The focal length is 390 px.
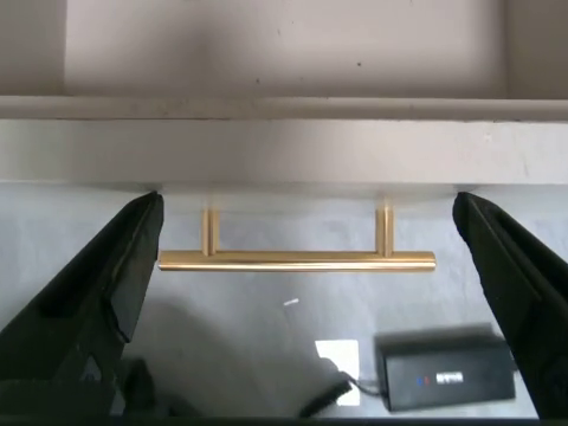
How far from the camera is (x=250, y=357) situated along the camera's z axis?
2.119 feet

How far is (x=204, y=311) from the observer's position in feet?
2.123

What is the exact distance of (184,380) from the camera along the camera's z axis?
2.091 feet

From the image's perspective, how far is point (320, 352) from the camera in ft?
2.119
